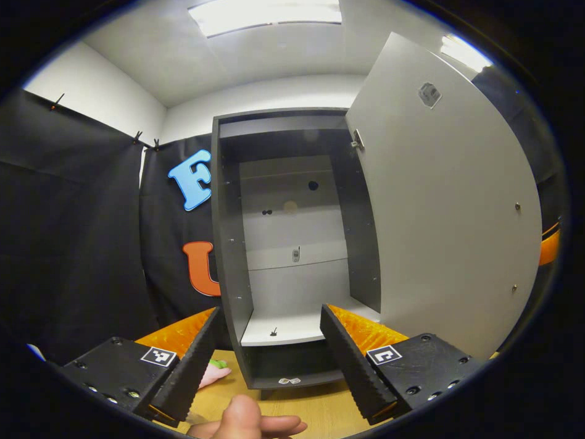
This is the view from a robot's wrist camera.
(1) distance from point (182,257) to the dark grey cabinet @ (228,244)?
Solution: 61.1 cm.
(2) What's the z-distance of the dark grey cabinet @ (228,244) from the camera?
Solution: 44.0 cm.
(3) which one is more distant point (265,300) or point (190,238)
Solution: Point (190,238).
(4) Taking depth into account, what's the distance between point (265,300) and point (190,238)?
Solution: 53.9 cm.
